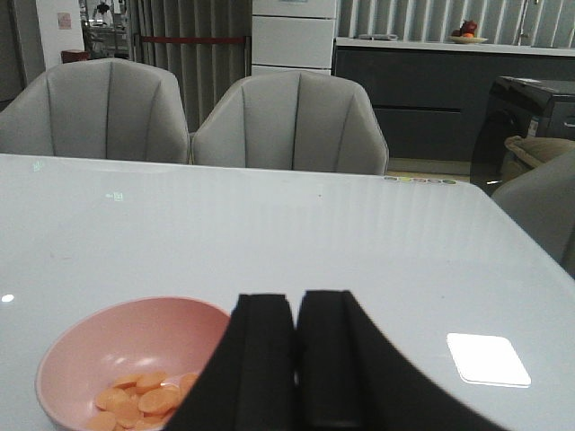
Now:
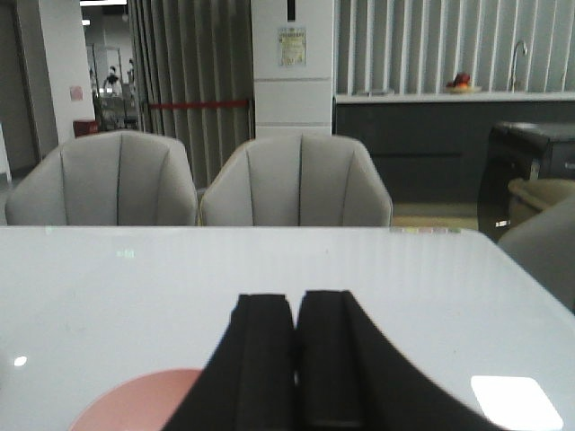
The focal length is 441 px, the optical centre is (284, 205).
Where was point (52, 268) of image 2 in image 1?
[38, 195]
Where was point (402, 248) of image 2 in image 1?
[396, 195]
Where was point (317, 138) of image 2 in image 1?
[316, 78]
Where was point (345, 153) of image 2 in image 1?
[344, 96]
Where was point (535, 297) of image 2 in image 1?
[524, 248]
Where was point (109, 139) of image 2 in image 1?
[98, 66]
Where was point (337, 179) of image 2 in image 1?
[334, 123]
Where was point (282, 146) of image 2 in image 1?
[279, 86]
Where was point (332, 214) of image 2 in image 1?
[327, 159]
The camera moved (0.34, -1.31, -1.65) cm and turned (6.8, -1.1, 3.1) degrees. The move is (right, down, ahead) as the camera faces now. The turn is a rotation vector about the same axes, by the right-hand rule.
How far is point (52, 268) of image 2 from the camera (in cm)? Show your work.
Same point in image 1: (38, 195)
Lens distortion: small
Without the rotation = (38, 195) rotated by (-6.8, 1.1, -3.1) degrees = (49, 260)
Parallax in y = 260 - 268 = -8 px, too small to triangulate
Depth ~ 73.7 cm
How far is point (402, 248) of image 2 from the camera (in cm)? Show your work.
Same point in image 1: (396, 195)
Lens distortion: small
Without the rotation = (396, 195) rotated by (-6.8, 1.1, -3.1) degrees = (406, 241)
Parallax in y = 241 - 248 = -7 px, too small to triangulate
Depth ~ 79.7 cm
